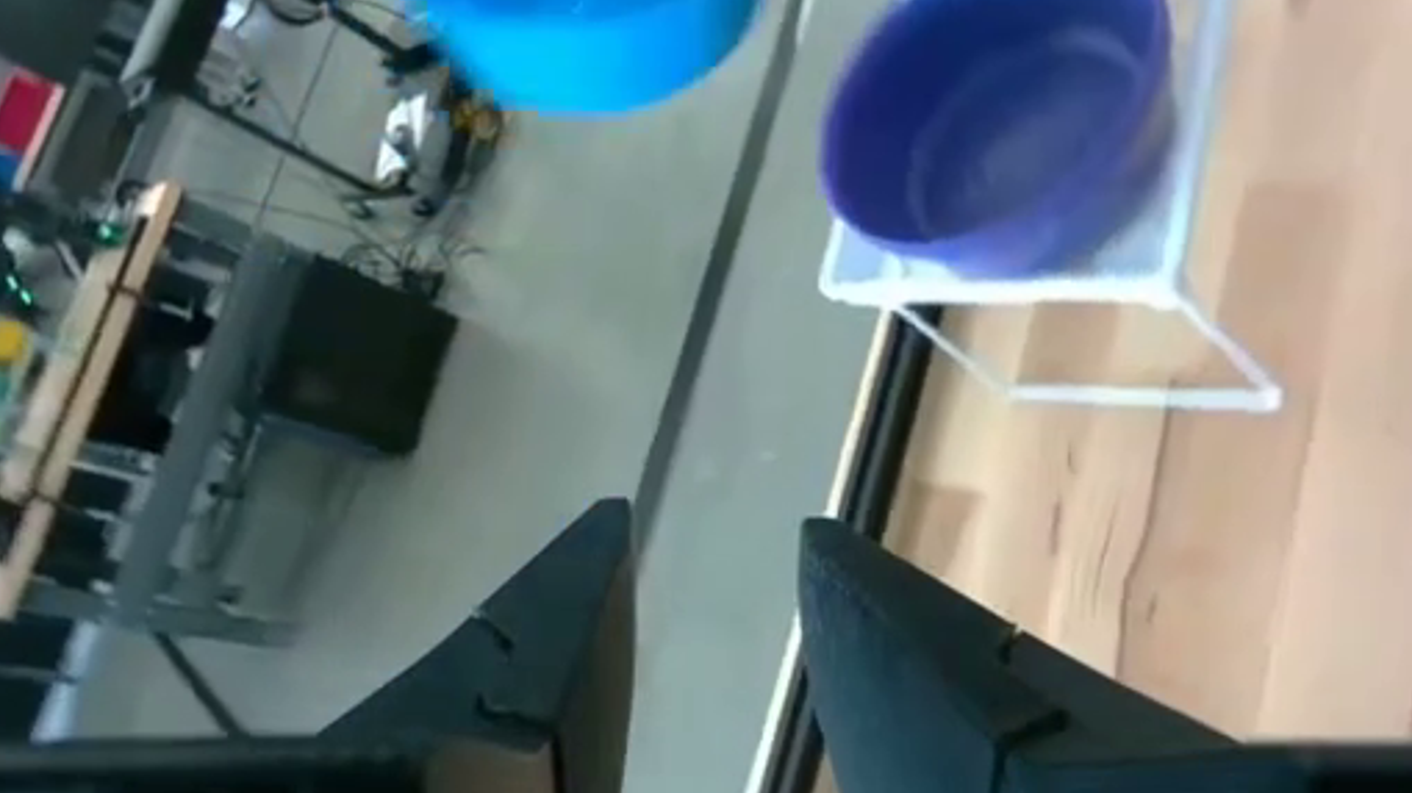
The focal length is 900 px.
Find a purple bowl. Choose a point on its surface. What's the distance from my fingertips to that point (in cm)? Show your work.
Where the fingertips would meet: pixel (718, 553), depth ≈ 11.0 cm
Purple bowl: pixel (1000, 126), depth ≈ 33.6 cm
Ahead = object depth − fingertip depth = 33.6 − 11.0 = 22.6 cm
Right of the fingertips ≈ 12.7 cm
Down from the fingertips ≈ -12.1 cm
Total distance = √(ahead² + right² + down²) = √(22.6² + 12.7² + (-12.1)²) = 28.6 cm
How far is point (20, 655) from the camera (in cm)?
411.8
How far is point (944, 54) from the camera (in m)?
0.344
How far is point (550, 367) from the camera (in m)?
2.342
